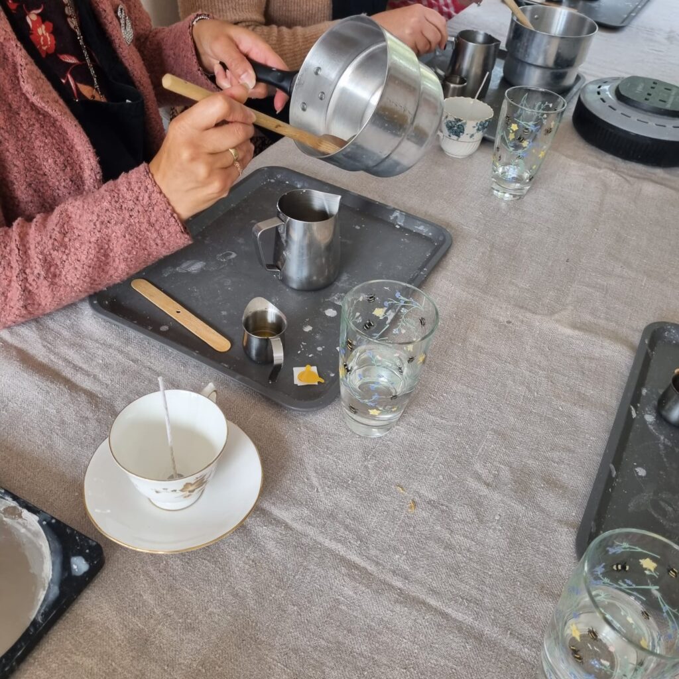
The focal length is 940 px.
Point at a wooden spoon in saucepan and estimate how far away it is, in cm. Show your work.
Pixel: (260, 118)
Edge pixels: (164, 80), (339, 149)
Apparent size = √((339 − 164)² + (149 − 80)²) = 188 px
Actual size ≈ 17.8 cm
Distance = focal length × actual size ÷ apparent size = 940 × 17.8 ÷ 188 = 89.0 cm
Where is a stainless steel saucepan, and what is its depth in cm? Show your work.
Pixel: (363, 97)
Edge pixels: (253, 65), (428, 142)
Apparent size = √((428 − 253)² + (142 − 65)²) = 191 px
Actual size ≈ 19.8 cm
Distance = focal length × actual size ÷ apparent size = 940 × 19.8 ÷ 191 = 97.4 cm
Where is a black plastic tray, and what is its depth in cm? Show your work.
Pixel: (243, 278)
Edge pixels: (109, 319), (451, 237)
Apparent size = √((451 − 109)² + (319 − 237)²) = 352 px
Actual size ≈ 35.3 cm
Distance = focal length × actual size ÷ apparent size = 940 × 35.3 ÷ 352 = 94.3 cm
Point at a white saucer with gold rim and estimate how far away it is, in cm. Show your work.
Pixel: (176, 524)
Edge pixels: (88, 514), (260, 488)
Apparent size = √((260 − 88)² + (514 − 488)²) = 174 px
Actual size ≈ 13.5 cm
Distance = focal length × actual size ÷ apparent size = 940 × 13.5 ÷ 174 = 72.9 cm
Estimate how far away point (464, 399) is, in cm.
83.9
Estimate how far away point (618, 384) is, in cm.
87.0
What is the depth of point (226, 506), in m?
0.73
